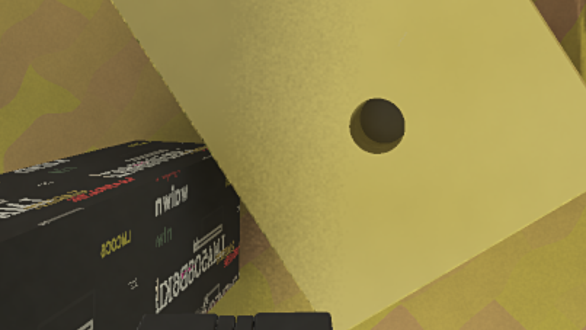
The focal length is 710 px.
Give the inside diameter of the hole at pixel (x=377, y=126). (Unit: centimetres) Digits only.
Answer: 1.1
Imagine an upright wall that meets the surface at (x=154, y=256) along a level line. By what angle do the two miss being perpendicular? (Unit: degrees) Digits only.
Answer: 90
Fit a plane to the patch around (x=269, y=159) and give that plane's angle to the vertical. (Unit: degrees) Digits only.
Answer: 90
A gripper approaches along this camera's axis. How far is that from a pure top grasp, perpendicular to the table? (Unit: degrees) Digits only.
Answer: 14
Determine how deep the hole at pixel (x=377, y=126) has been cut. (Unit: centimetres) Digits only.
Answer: 2.0
